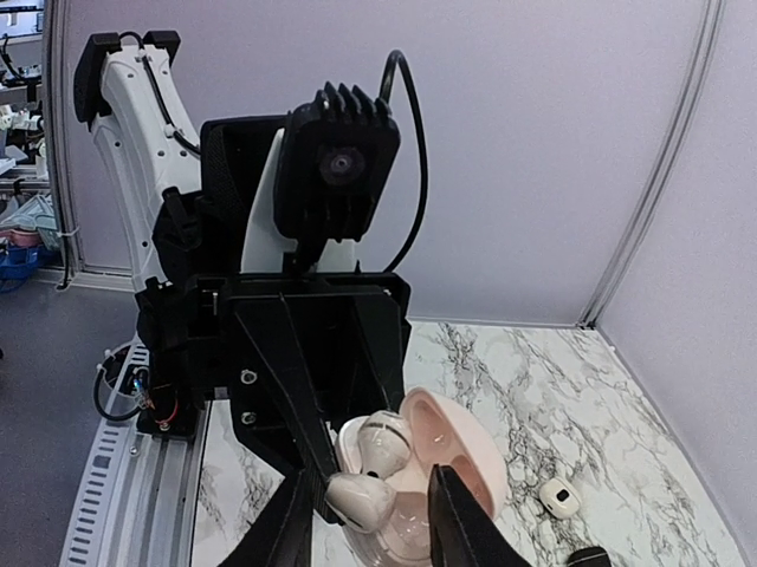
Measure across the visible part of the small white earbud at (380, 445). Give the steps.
Actual size: about 1.4 cm
Endpoints: (358, 445), (412, 445)
Size in pixels = 412 - 358 = 54 px
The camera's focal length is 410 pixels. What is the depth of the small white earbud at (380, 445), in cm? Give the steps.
Depth = focal length * actual size / size in pixels = 410 * 1.4 / 54 = 10.6 cm
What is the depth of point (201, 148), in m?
0.218
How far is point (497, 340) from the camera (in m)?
0.662
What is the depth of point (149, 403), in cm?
38.8
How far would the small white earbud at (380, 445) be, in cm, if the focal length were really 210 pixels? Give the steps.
Depth = focal length * actual size / size in pixels = 210 * 1.4 / 54 = 5.4 cm
